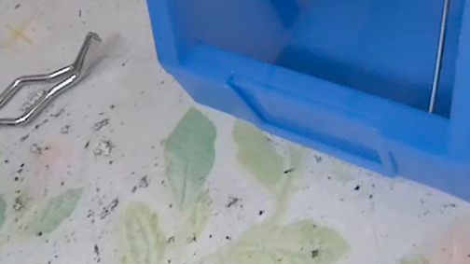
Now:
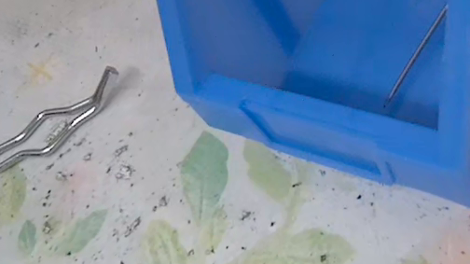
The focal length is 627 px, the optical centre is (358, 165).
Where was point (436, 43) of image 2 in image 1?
[448, 22]
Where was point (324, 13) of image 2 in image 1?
out of view
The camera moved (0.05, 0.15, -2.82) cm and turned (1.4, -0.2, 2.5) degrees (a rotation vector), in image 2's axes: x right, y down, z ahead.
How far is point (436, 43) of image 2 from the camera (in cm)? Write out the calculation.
In image 1: (448, 22)
Lens distortion: small, but non-square pixels can throw off triangulation
Depth: about 32.8 cm
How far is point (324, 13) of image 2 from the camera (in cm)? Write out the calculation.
In image 1: out of view, so can't triangulate
Depth: about 36.4 cm
